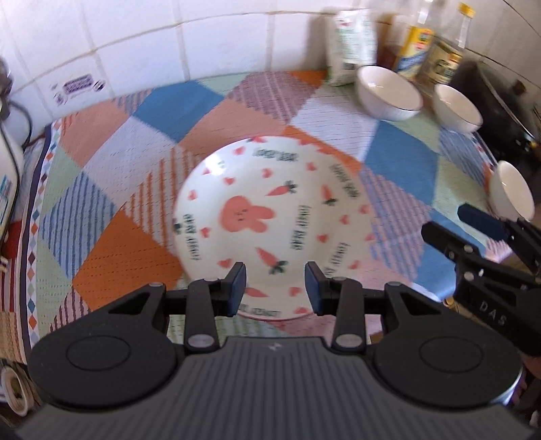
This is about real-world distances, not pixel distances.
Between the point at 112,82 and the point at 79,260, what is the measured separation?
315 mm

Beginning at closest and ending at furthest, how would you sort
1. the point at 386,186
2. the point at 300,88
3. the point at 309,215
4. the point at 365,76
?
the point at 309,215 < the point at 386,186 < the point at 365,76 < the point at 300,88

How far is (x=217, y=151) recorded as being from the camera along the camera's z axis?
278 mm

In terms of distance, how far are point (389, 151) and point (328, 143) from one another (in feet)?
0.331

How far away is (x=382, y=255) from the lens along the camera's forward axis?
0.929 ft

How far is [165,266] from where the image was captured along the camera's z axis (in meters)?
0.264

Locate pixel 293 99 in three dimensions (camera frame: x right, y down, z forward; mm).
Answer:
(36, -184, 399)

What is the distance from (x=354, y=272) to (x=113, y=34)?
478 millimetres

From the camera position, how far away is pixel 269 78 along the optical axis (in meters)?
0.421

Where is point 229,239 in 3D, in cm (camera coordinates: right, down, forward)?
(-4.5, 3.2, 25.9)

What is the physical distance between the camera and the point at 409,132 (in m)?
0.388

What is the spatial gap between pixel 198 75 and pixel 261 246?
34.2 cm

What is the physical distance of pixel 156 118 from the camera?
0.364 metres

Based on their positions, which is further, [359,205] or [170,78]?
[170,78]

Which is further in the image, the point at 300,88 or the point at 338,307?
the point at 300,88

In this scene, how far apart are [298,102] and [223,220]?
0.249 metres

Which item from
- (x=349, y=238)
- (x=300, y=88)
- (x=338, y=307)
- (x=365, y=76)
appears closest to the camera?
(x=338, y=307)

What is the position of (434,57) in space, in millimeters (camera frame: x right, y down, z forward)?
(347, -324, 386)

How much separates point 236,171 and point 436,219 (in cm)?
28.6

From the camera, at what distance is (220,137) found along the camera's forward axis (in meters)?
0.350

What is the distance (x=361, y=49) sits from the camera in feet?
1.192

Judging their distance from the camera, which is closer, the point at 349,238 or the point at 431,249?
the point at 349,238

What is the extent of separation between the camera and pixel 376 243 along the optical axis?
0.290 meters
